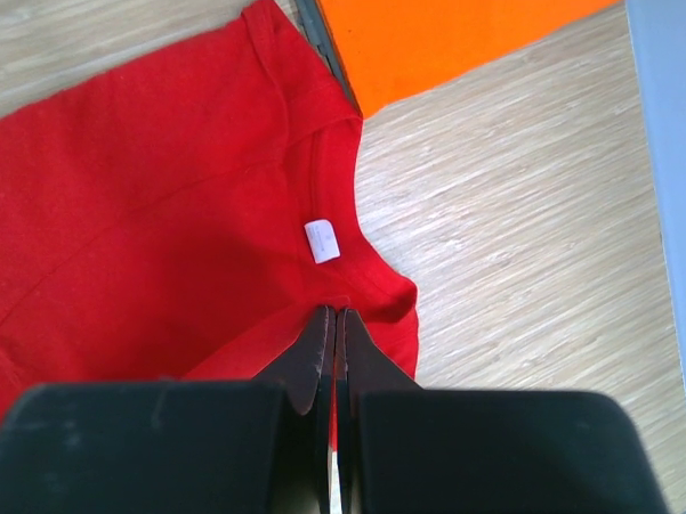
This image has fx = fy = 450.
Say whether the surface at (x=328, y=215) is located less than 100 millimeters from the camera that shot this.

nope

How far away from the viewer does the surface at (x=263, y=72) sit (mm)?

That's 259 millimeters.

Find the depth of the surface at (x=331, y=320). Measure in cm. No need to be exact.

Approximately 13 centimeters.

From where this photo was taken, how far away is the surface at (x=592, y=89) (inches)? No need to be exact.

13 inches from the camera.

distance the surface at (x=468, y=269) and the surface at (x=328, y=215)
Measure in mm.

Roughly 116 millimeters in a straight line.

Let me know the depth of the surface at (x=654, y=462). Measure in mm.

It's about 426 millimeters away.

